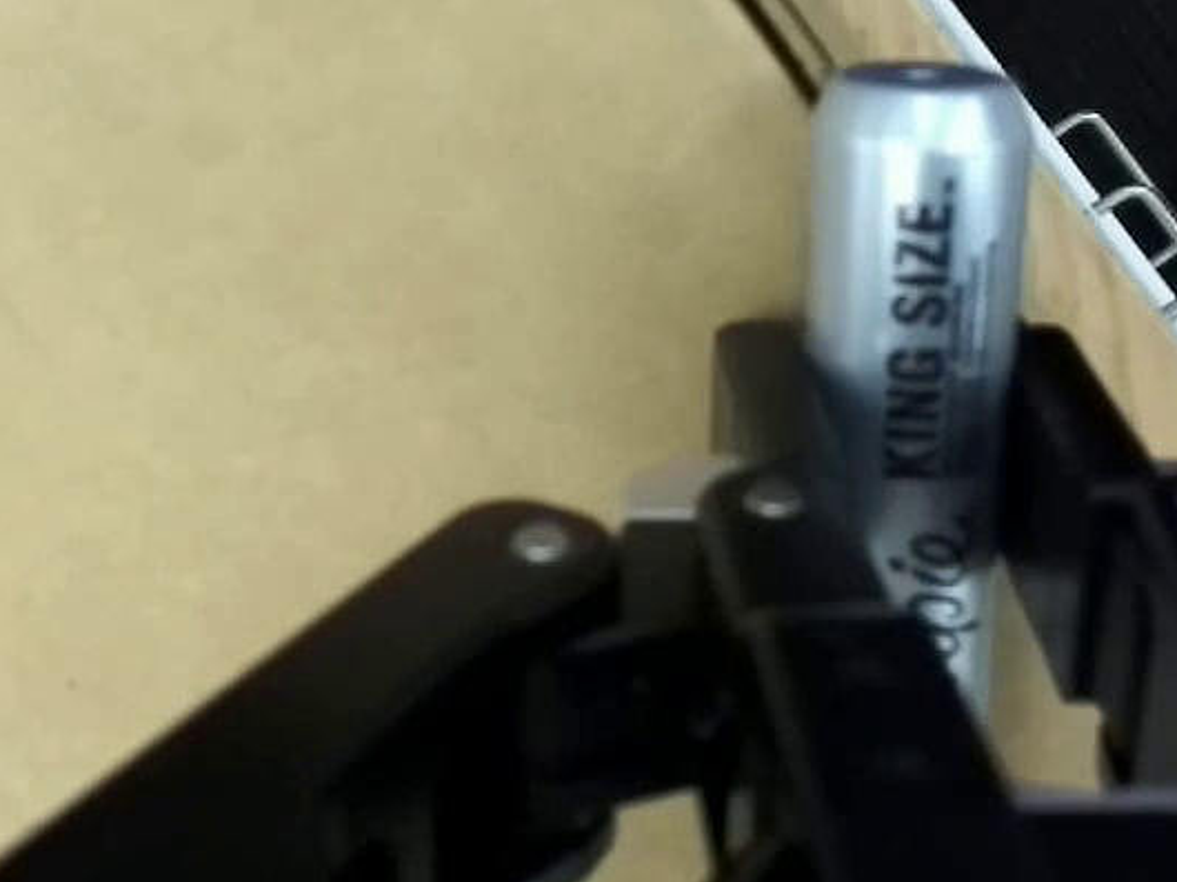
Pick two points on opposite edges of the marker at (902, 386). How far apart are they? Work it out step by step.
Real span ≈ 1.7 cm
Edge pixels: (819, 383), (1001, 391)
Span in the image = √((1001 - 819)² + (391 - 383)²) = 182 px
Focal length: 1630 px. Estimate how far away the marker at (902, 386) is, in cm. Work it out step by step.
Depth = focal length · real span / span in the image = 1630 · 1.7 / 182 = 15.2 cm
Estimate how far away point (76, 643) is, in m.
0.191
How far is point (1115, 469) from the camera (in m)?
0.137
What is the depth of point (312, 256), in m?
0.175
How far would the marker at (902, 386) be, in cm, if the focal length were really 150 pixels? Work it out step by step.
Depth = focal length · real span / span in the image = 150 · 1.7 / 182 = 1.4 cm
